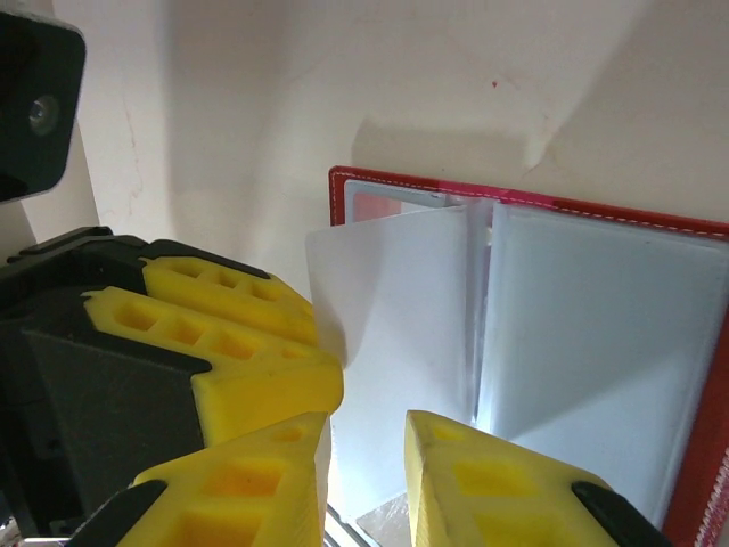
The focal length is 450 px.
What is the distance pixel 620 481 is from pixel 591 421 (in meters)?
0.019

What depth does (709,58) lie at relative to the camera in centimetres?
9.9

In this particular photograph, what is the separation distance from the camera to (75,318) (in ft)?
0.328

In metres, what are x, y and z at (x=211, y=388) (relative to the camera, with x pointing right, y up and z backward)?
(-0.032, -0.024, -0.094)

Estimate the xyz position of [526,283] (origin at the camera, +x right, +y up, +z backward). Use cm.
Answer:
(5.0, -0.3, -13.5)

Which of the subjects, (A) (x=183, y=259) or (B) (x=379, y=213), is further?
(B) (x=379, y=213)

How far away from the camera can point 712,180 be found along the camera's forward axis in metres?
0.104

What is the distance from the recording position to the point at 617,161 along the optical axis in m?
0.118

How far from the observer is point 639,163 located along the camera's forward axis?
0.375 feet

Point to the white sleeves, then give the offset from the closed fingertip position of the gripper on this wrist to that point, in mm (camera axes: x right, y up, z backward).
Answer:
[399,308], offset (10, 23, -43)

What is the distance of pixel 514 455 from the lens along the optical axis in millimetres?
71

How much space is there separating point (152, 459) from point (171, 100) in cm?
29.8

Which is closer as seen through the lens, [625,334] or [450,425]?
[450,425]

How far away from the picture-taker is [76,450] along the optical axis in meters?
0.105

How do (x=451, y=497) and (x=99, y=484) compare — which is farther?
(x=99, y=484)

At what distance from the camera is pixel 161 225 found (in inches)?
16.31

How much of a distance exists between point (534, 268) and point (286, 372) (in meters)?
0.078

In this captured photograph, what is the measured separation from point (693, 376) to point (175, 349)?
124mm
